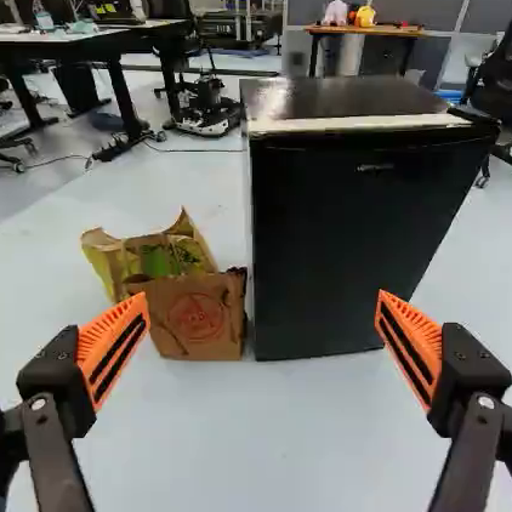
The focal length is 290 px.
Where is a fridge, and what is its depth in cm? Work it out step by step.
Pixel: (357, 225)
Edge pixels: (251, 218), (456, 214)
Apparent span = sqrt((456 - 251)**2 + (218 - 214)**2) = 205 px
Actual span ~ 45.2 cm
Distance from the camera = focal length * actual span / apparent span = 290 * 45.2 / 205 = 63.9 cm
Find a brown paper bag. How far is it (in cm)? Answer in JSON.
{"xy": [193, 312], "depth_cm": 92.3}
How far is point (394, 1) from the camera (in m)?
2.607
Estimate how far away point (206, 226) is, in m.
1.552
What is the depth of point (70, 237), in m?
1.489
